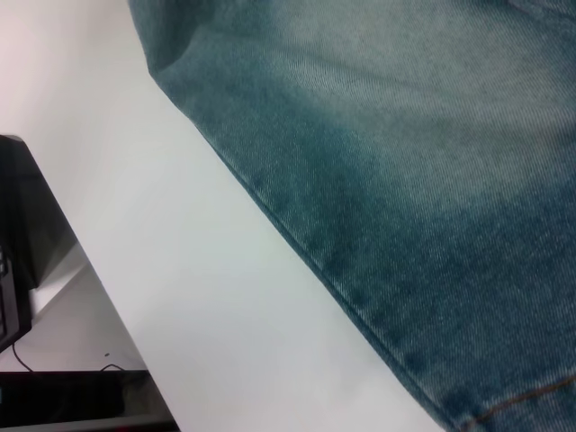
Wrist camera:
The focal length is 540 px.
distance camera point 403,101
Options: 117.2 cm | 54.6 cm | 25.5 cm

25.5 cm

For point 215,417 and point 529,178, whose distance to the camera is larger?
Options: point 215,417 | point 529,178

point 215,417

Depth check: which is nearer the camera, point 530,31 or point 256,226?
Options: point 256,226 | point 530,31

point 530,31

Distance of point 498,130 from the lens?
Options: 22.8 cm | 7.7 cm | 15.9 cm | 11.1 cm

22.8 cm

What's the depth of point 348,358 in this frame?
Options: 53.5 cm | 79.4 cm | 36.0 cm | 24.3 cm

24.3 cm

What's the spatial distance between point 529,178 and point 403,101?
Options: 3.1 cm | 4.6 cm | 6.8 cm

6.8 cm

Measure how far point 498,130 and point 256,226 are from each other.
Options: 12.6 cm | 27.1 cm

12.6 cm

